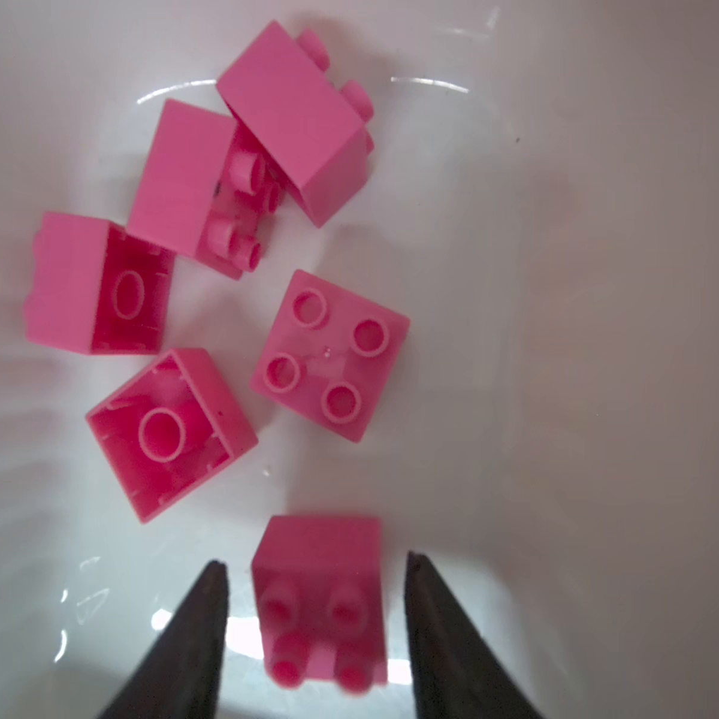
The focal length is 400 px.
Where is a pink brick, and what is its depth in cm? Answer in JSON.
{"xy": [318, 573], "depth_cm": 8.5}
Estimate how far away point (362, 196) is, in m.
0.116
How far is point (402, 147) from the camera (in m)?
0.113
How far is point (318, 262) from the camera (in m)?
0.120
